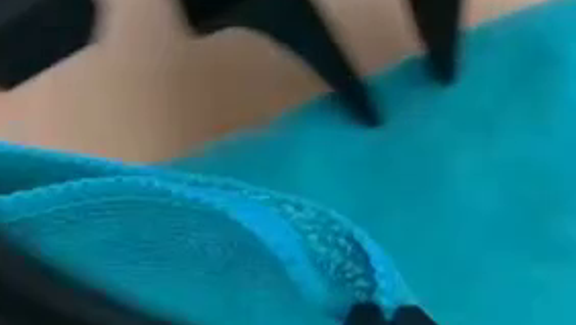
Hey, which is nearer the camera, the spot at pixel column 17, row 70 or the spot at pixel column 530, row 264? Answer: spot at pixel column 17, row 70
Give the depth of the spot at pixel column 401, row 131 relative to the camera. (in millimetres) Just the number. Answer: 227
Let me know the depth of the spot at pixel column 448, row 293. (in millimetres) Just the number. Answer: 211
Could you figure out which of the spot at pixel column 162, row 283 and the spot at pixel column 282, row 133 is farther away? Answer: spot at pixel column 282, row 133
